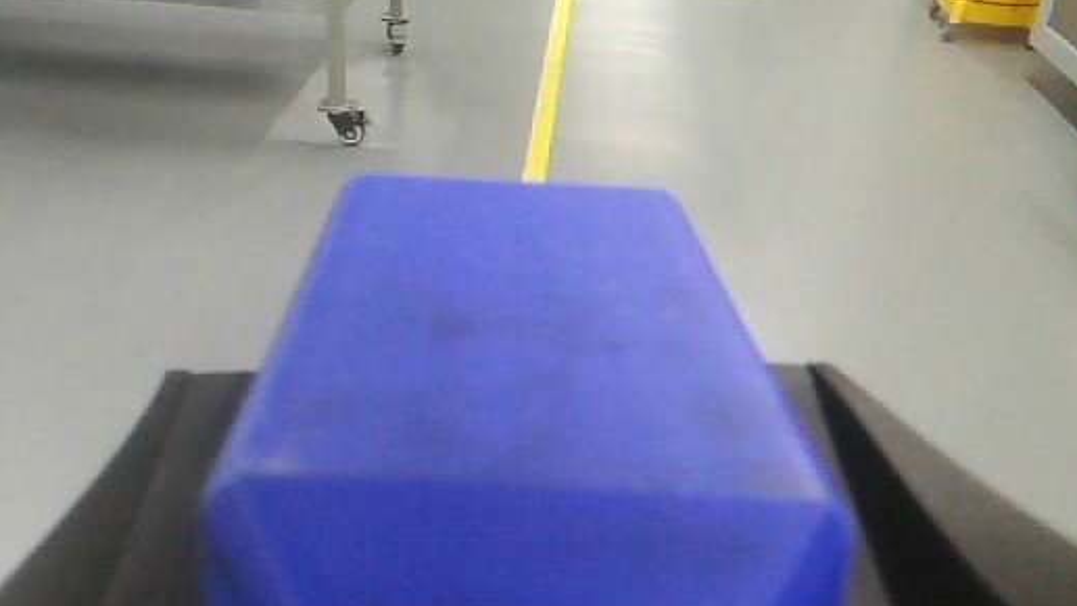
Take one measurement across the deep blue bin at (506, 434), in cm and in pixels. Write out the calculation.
Actual size ≈ 4.1 cm
Edge pixels: (232, 434), (802, 434)
Size in the image = 802 - 232 = 570 px
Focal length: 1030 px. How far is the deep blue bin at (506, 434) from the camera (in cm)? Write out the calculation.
Depth = focal length * actual size / size in the image = 1030 * 4.1 / 570 = 7.4 cm
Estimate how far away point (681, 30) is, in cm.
344.8
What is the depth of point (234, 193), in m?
2.26
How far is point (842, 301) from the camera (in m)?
1.99
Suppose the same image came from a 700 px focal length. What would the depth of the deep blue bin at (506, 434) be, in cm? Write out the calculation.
Depth = focal length * actual size / size in the image = 700 * 4.1 / 570 = 5.0 cm
